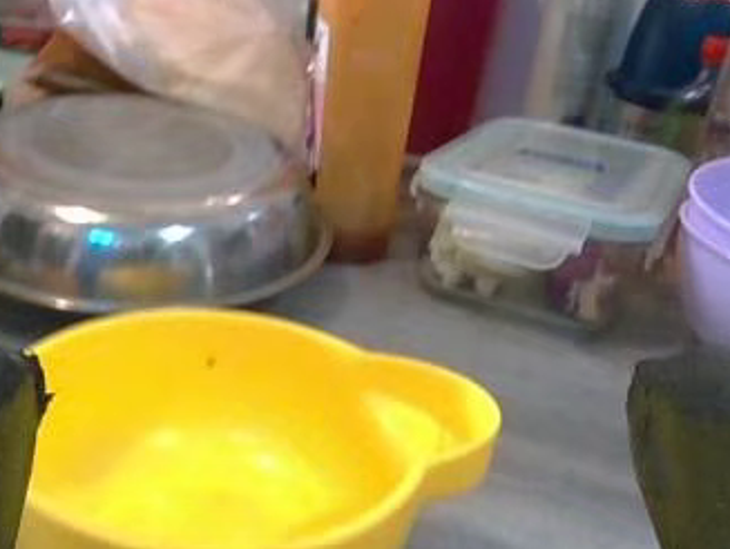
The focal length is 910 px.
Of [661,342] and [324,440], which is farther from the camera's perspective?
[661,342]

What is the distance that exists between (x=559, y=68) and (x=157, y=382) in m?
0.441

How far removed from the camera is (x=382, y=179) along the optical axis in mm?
439

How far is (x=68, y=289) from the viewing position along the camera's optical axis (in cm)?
33.0

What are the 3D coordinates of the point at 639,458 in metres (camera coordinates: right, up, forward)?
(0.030, -0.020, 0.100)

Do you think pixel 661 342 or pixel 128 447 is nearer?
pixel 128 447

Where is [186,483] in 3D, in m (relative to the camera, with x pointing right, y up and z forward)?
(-0.050, -0.058, 0.246)

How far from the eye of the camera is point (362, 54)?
16.31 inches

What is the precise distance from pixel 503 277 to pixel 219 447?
0.620 feet

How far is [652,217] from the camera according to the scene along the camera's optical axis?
0.378 meters

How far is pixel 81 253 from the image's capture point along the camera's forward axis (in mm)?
332

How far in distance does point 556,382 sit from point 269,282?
0.399 ft

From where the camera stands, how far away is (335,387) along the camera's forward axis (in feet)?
0.815

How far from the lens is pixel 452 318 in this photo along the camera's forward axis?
406mm

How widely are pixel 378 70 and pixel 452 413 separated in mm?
224

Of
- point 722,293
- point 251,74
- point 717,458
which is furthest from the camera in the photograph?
point 251,74

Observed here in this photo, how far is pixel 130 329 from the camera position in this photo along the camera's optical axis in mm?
247

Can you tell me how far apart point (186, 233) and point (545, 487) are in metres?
0.162

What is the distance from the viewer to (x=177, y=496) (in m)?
0.241

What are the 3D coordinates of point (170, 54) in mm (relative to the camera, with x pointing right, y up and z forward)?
(-96, 107, 442)

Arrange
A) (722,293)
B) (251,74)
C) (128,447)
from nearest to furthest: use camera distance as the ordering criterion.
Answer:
1. (128,447)
2. (722,293)
3. (251,74)

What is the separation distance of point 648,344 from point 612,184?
2.88 inches

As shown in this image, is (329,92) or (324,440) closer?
(324,440)
